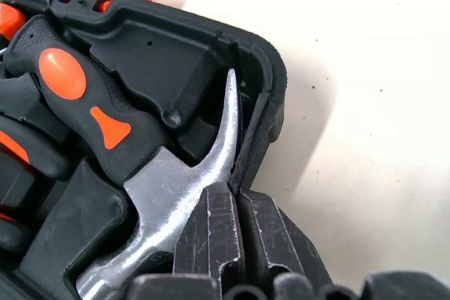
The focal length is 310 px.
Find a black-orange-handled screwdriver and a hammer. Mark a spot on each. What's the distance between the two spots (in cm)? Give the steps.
Black-orange-handled screwdriver: at (123, 135), depth ~ 11.3 cm
Hammer: at (163, 187), depth ~ 11.0 cm
Difference across the image ~ 2.4 cm
Depth difference = 11.3 - 11.0 = 0.3 cm
Total distance = sqrt(difference across the image**2 + depth difference**2) = sqrt(2.4**2 + 0.3**2) = 2.4 cm
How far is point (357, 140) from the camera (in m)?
0.13
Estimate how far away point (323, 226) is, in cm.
12.0
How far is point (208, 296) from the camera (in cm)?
5.5
